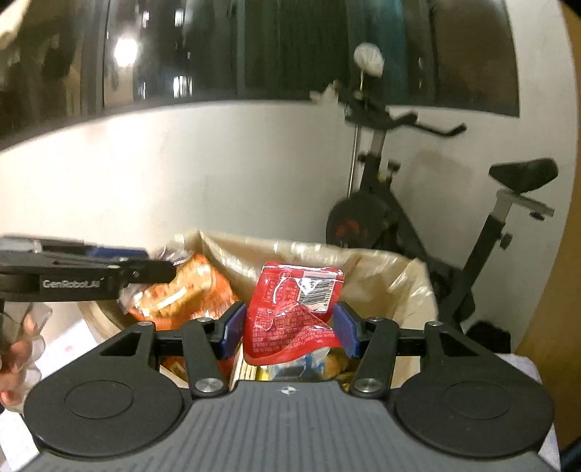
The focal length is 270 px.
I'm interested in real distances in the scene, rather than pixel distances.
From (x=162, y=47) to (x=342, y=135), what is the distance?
104.3 cm

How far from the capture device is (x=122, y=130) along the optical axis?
0.860 metres

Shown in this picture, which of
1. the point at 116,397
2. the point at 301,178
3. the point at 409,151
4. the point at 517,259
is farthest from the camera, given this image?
the point at 301,178

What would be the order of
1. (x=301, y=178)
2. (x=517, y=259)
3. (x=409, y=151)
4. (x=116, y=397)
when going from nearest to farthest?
(x=116, y=397) → (x=517, y=259) → (x=409, y=151) → (x=301, y=178)

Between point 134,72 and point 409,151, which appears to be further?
point 409,151

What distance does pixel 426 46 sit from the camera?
0.962m

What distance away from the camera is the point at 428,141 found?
1050 mm

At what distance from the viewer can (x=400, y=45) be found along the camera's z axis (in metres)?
1.102

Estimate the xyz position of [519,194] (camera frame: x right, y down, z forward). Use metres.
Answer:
(0.652, -0.131, 0.548)

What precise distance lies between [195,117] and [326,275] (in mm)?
1101

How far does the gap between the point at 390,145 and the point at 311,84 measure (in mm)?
540

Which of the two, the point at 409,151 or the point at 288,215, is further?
the point at 288,215

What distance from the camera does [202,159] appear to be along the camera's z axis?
42.81 inches

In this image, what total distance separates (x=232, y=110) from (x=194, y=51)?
1.241 feet

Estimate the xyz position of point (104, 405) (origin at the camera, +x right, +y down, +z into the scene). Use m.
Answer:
(-0.040, 0.036, 0.041)

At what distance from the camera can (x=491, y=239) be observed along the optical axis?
2.217 ft

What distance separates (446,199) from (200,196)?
3.557 feet

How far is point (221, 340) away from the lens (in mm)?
90

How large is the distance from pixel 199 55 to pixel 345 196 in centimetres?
108.2

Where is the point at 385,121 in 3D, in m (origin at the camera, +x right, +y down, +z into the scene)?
(0.355, -0.433, 0.873)

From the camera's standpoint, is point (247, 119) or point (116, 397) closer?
point (116, 397)

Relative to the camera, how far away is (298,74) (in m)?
1.253

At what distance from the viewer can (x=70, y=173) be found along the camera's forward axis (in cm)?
78.0
